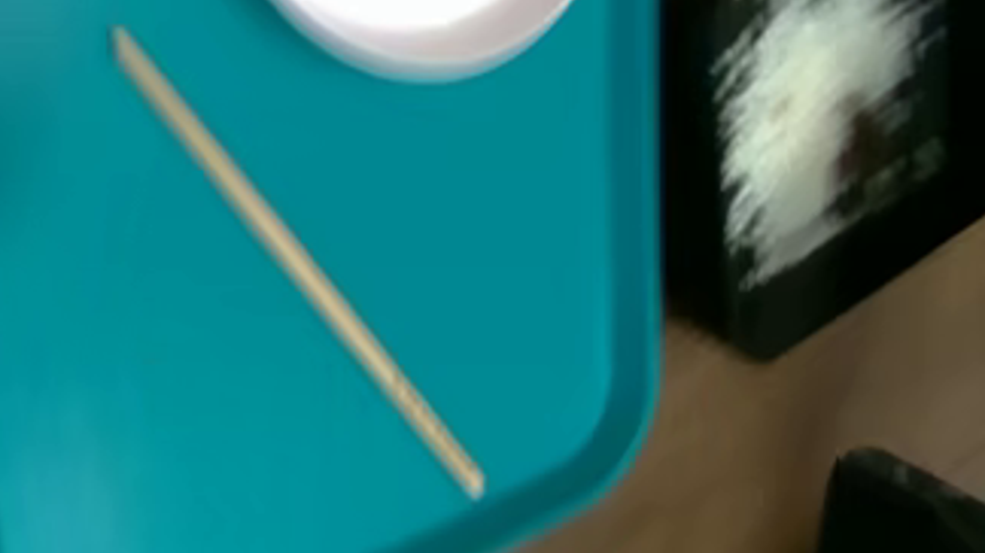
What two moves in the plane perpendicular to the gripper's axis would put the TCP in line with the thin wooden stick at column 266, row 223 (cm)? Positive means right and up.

-2.9, -10.3

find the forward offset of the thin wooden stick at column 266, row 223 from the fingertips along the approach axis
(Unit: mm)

219

